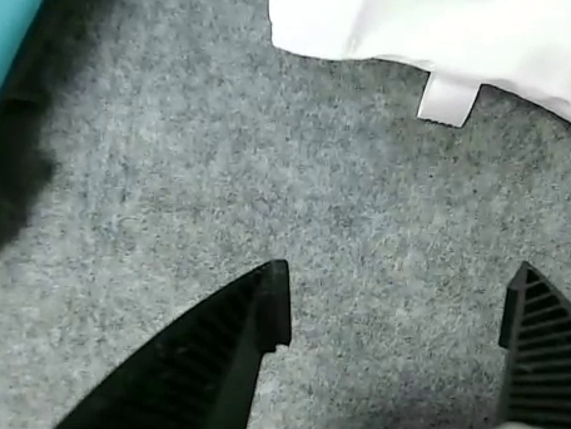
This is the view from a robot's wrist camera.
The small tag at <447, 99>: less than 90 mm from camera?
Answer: Nope
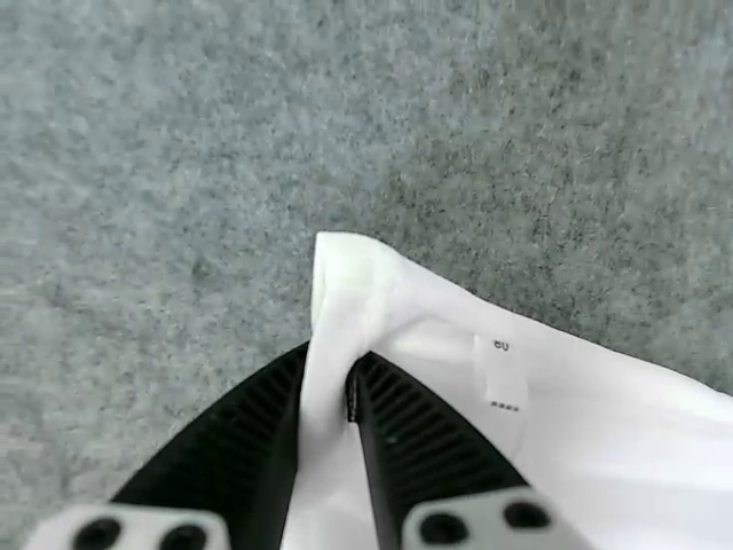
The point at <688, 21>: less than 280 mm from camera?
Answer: Yep
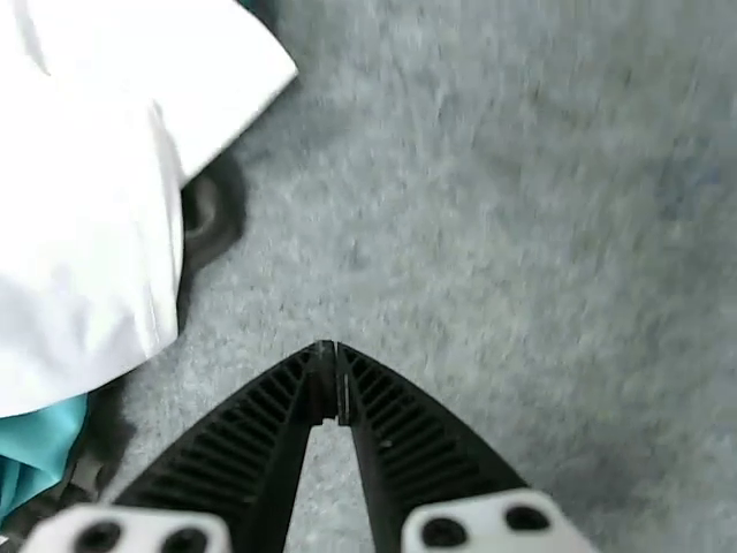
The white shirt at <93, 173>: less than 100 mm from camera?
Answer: Nope
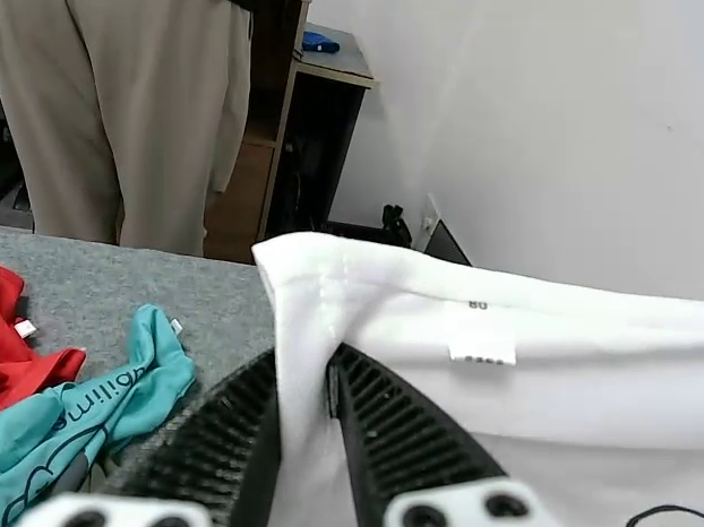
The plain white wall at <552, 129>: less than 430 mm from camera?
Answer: Nope
